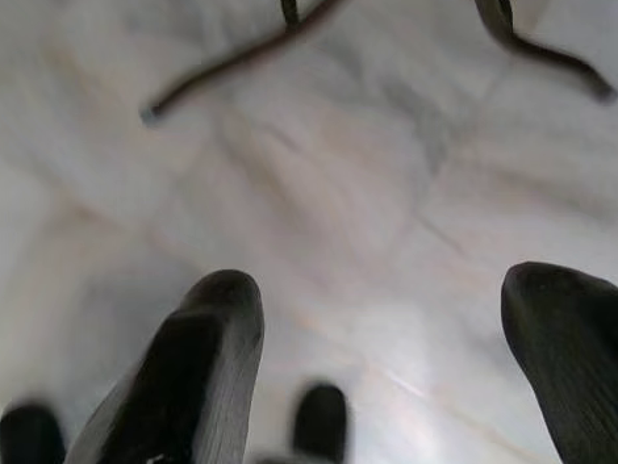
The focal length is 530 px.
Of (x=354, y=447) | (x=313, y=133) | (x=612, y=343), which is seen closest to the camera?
(x=612, y=343)

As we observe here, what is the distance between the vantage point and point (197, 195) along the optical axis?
70.2 cm

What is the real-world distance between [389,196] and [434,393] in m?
0.26

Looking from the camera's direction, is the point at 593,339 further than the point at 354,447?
No

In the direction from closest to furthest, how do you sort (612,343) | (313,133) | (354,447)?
1. (612,343)
2. (354,447)
3. (313,133)

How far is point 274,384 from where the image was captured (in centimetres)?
64.3

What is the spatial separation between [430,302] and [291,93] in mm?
343

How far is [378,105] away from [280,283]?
28.0cm

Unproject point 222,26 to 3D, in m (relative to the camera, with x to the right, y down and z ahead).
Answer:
(-0.129, -0.309, 0.813)

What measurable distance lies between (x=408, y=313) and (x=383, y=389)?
100 mm

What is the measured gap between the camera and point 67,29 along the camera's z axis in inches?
33.98

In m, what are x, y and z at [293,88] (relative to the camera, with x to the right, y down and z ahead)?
(-0.021, -0.199, 0.746)

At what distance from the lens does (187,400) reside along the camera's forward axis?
61 mm

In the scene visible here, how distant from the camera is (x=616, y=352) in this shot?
6.4cm

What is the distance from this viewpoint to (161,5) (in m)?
0.85

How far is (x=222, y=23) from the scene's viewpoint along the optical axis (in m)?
0.82

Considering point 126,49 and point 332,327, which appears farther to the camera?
point 126,49

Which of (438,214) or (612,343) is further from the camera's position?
(438,214)

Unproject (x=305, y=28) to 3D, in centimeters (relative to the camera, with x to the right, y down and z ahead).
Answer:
(-0.3, -21.6, 56.9)

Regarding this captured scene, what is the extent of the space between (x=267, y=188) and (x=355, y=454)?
0.35 meters

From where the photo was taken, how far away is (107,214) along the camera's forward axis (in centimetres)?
70.3

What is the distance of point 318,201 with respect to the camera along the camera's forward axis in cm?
69.8

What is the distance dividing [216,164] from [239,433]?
0.66 m
